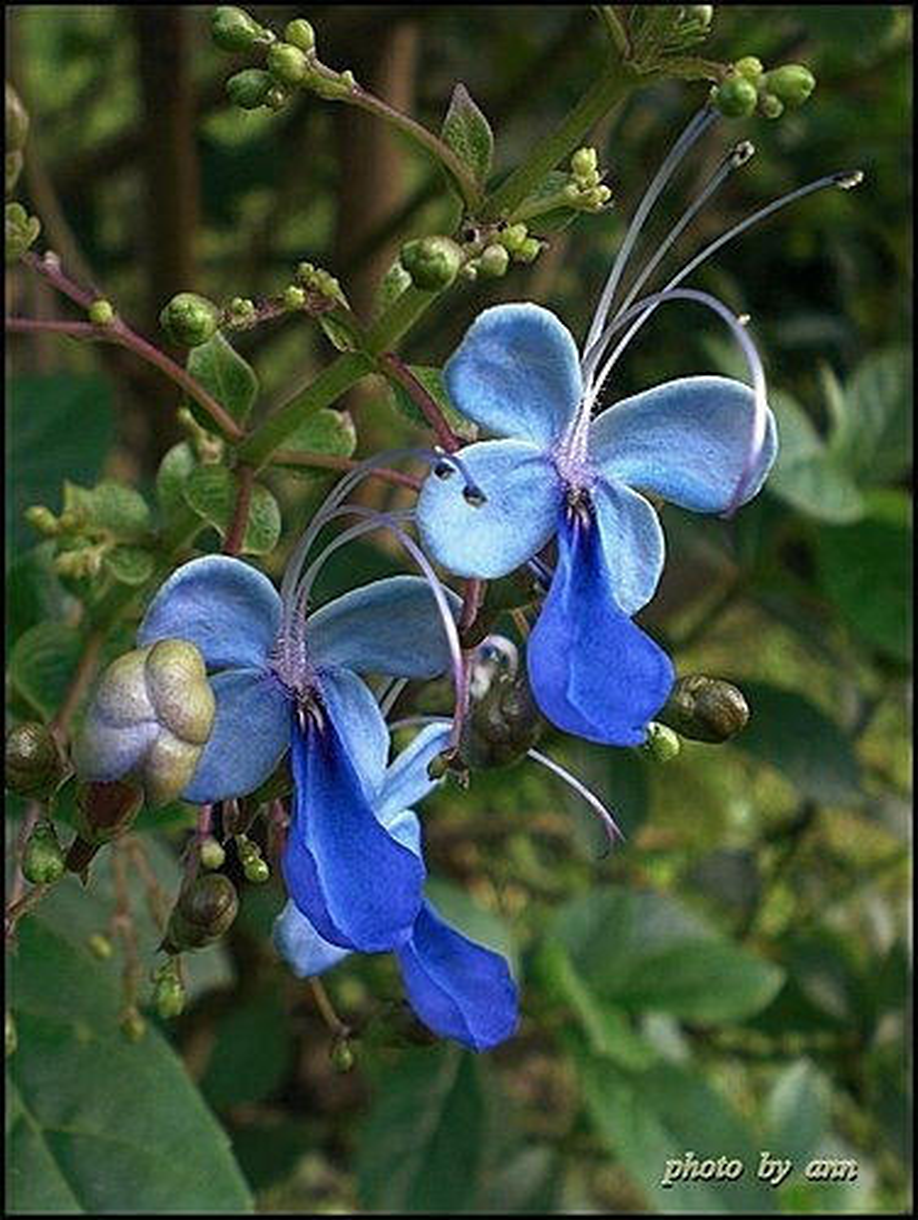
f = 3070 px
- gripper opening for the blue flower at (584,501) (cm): 2.6
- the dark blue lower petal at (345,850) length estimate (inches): 0.7
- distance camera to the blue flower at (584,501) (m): 0.232
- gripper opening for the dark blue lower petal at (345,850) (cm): 0.8
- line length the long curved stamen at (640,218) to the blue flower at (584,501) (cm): 2.8
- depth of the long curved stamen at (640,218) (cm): 24.8
